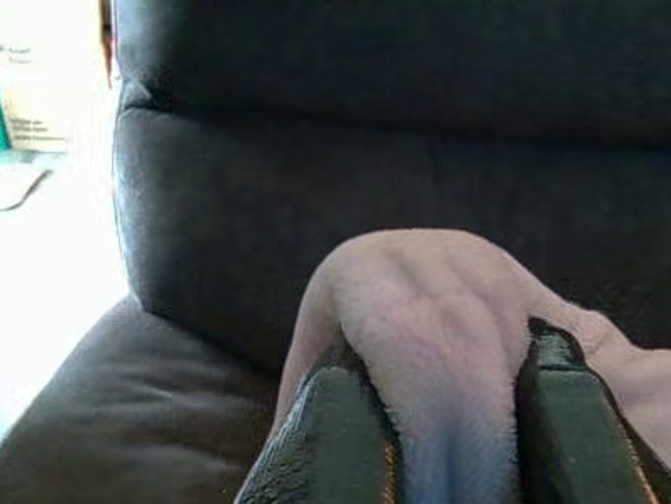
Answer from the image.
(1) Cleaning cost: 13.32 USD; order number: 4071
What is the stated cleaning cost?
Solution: The stated cleaning cost is 13.32 USD.
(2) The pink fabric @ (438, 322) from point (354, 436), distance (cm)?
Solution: 1.9 centimeters
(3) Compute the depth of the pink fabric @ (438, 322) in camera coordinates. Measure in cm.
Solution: 7.6 centimeters
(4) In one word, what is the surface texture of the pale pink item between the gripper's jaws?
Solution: Fuzzy
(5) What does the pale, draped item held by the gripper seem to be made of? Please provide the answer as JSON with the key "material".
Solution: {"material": "fabric"}
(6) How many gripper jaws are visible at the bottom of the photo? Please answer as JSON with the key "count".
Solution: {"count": 2}
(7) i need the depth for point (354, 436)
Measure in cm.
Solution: 6.3 centimeters
